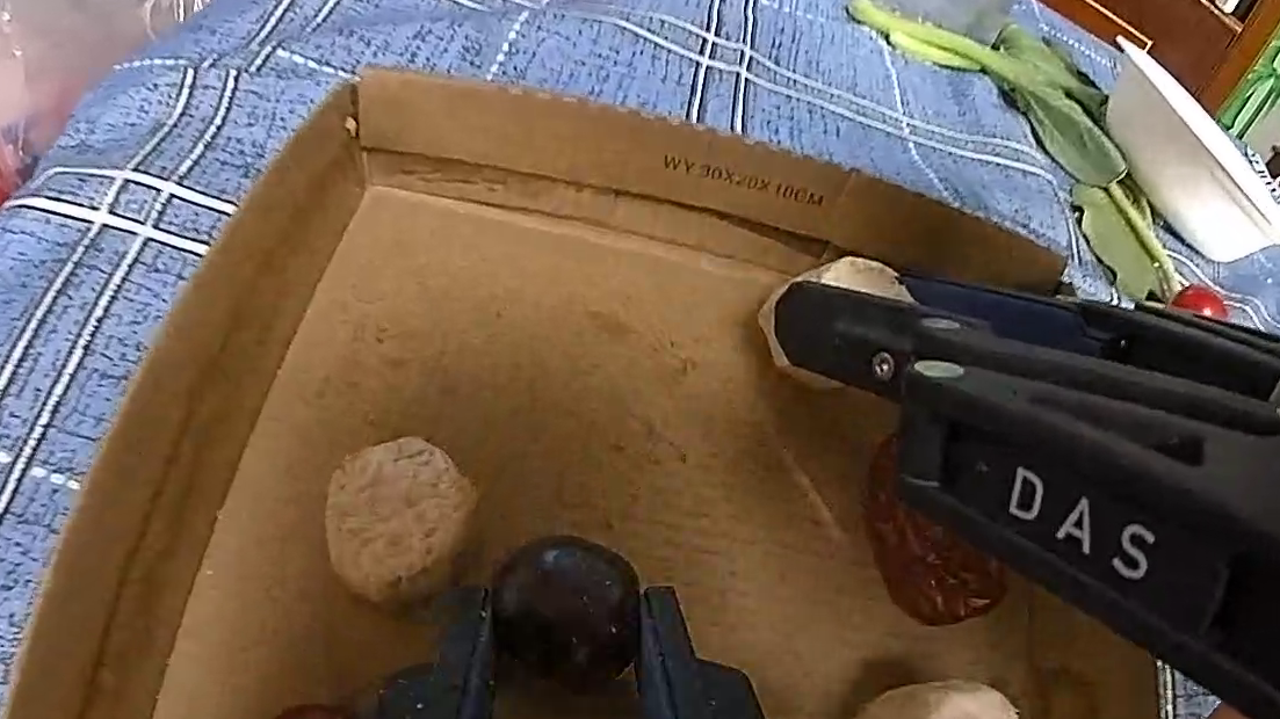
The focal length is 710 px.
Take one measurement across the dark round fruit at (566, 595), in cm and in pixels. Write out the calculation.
Physical size ~ 2.6 cm
Opposite edges: (566, 536), (566, 687)
Apparent size = 687 - 536 = 151 px
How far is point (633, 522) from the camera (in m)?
0.146
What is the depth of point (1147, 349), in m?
0.111
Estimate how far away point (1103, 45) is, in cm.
38.4
